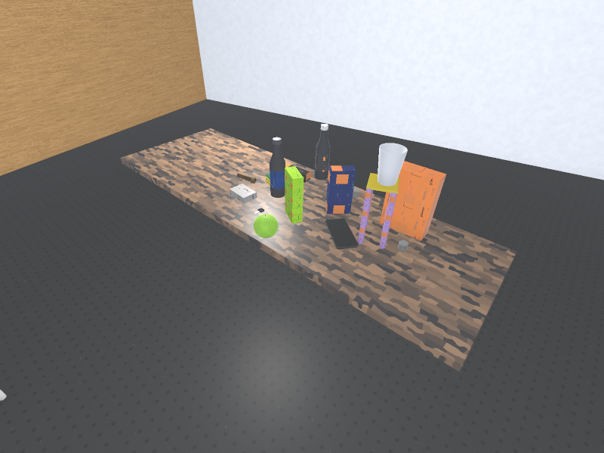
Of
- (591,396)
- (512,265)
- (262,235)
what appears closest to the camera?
(262,235)

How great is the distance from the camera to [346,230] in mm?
1134

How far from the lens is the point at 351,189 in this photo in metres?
1.167

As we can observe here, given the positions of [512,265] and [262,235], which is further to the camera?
[512,265]

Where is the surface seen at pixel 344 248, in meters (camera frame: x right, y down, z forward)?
(0.138, 0.072, 1.067)

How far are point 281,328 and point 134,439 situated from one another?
828 millimetres

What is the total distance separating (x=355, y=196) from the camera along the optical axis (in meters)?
1.316

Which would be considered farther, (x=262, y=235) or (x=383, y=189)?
(x=262, y=235)

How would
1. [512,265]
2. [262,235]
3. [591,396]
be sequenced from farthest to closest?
[512,265]
[591,396]
[262,235]

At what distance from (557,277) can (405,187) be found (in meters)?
1.924

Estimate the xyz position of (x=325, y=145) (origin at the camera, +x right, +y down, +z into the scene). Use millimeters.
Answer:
(96, -329, 1341)

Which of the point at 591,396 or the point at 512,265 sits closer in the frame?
the point at 591,396

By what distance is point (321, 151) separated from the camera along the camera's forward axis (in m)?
1.350

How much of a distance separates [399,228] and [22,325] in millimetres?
2103

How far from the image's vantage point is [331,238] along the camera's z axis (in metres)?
1.108

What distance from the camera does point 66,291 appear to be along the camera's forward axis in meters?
2.054

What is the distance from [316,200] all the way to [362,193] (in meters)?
0.199

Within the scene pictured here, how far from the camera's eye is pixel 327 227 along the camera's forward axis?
1.153 m

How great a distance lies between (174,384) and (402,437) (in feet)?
3.561

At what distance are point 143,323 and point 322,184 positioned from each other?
1.323 m

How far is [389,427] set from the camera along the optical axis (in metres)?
1.479

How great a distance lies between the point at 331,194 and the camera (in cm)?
117.3

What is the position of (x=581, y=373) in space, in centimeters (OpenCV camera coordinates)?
(144.4, 75.8, 170.9)
